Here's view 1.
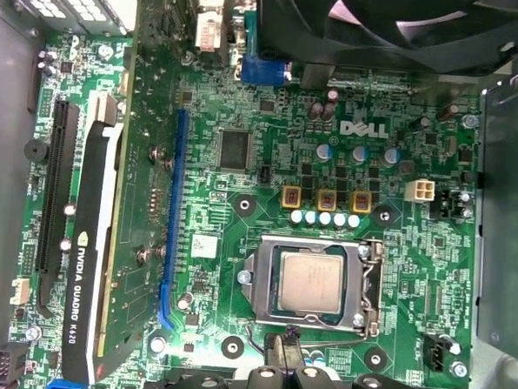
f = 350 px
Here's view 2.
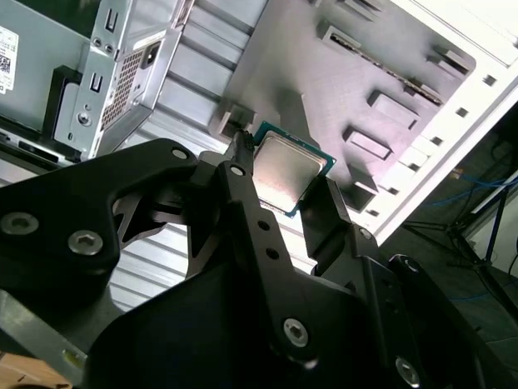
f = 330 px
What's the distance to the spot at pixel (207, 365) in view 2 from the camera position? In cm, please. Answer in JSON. {"result_cm": 5.9}
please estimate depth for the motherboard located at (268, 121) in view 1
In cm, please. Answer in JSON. {"result_cm": 18.9}
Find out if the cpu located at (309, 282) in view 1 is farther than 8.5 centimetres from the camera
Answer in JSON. {"result": true}
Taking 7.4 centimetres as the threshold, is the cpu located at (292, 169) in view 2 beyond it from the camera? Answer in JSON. {"result": true}
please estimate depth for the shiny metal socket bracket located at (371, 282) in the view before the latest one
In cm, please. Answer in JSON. {"result_cm": 18.1}
